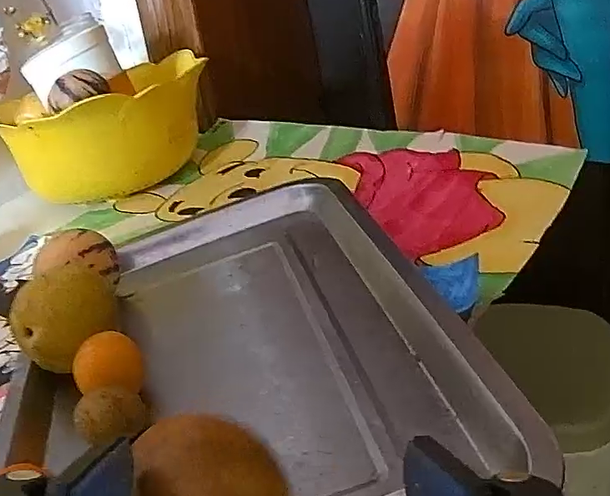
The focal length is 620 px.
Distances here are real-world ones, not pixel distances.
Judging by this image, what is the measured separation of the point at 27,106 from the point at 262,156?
0.755 ft

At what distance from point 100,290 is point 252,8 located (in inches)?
20.02

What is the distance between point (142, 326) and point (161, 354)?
33 mm

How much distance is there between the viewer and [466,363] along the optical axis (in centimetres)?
22.0

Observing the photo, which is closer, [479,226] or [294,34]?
[479,226]

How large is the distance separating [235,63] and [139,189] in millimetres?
234

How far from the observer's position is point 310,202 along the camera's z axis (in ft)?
1.32

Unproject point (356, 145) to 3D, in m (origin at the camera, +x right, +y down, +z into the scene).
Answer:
(0.046, -0.090, 0.546)

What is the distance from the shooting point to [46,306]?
27.6 centimetres

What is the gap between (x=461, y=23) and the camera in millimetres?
701

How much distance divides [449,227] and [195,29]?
0.39m

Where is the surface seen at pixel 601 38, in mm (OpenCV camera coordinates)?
(336, -241, 623)

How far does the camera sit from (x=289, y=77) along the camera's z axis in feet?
2.55

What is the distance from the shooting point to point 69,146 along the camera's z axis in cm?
47.7

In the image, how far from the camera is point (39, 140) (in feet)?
1.56

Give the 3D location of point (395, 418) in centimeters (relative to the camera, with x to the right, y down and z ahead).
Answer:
(3.4, 6.3, 22.3)

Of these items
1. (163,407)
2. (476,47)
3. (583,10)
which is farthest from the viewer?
(476,47)

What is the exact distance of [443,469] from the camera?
10.9cm

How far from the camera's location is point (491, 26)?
2.248ft

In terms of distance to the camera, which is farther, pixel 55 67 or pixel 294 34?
pixel 294 34

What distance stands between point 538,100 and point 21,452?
66.4cm

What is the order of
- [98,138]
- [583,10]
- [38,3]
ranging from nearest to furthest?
[98,138]
[38,3]
[583,10]

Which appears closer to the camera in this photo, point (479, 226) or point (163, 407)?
point (163, 407)
